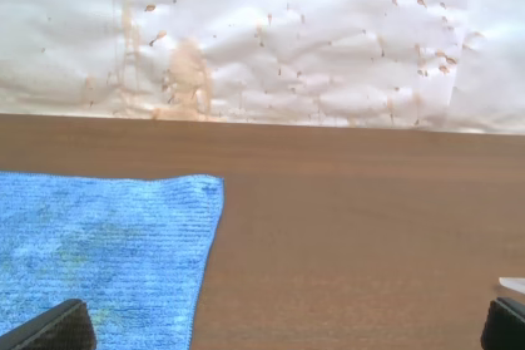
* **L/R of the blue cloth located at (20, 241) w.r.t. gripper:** Left.
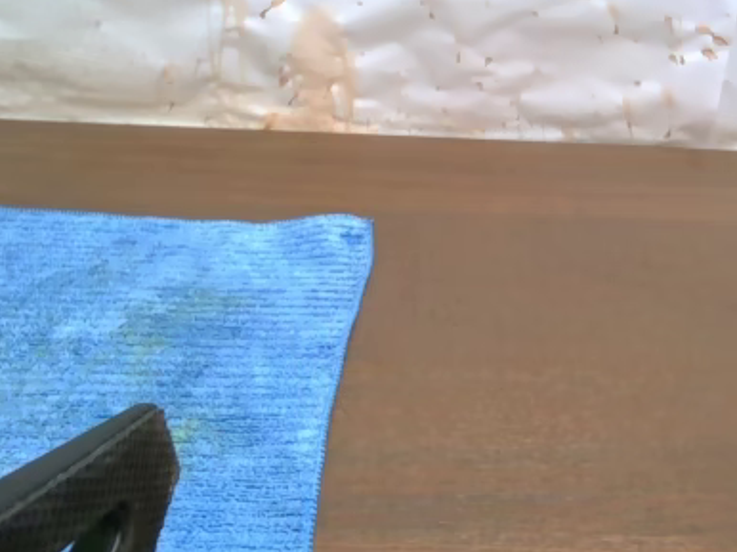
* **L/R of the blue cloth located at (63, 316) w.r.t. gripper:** Left.
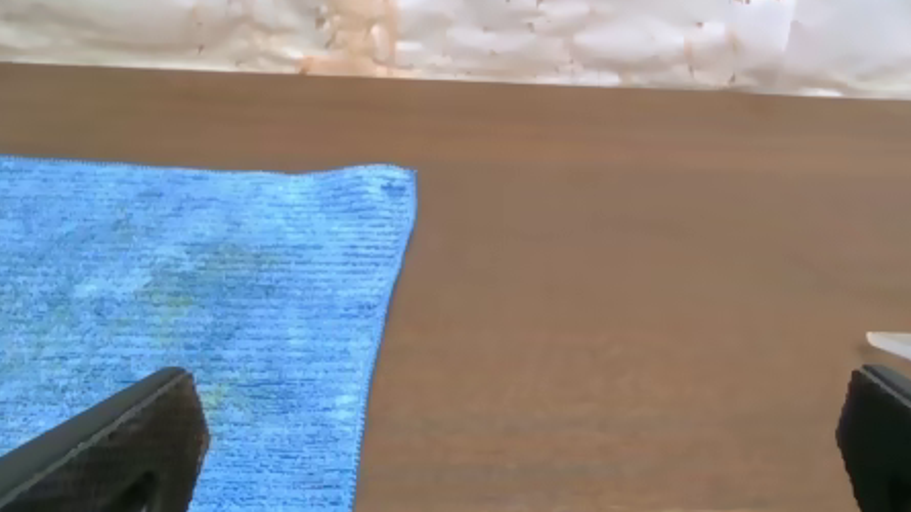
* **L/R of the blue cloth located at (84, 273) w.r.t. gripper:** Left.
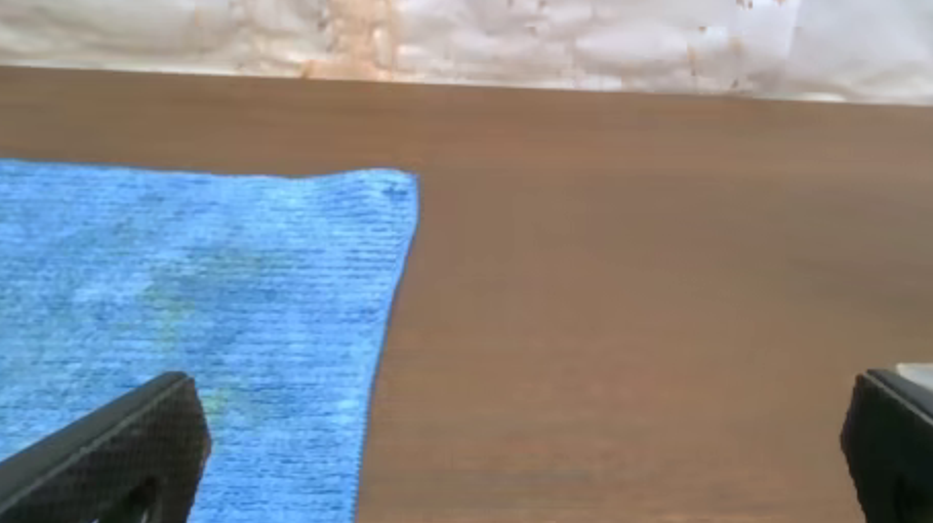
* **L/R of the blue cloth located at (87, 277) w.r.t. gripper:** Left.
